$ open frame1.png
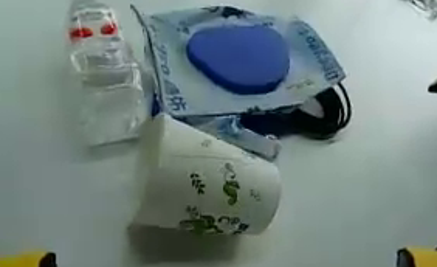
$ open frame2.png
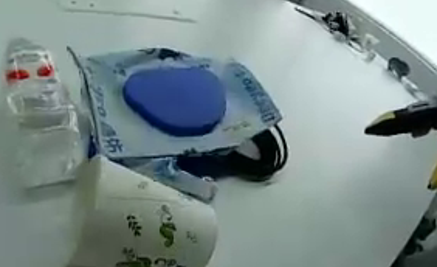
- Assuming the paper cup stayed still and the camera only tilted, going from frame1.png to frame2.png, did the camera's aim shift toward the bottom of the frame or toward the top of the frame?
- toward the top of the frame
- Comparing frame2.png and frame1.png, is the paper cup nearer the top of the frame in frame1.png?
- yes
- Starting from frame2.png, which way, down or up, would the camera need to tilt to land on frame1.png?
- down
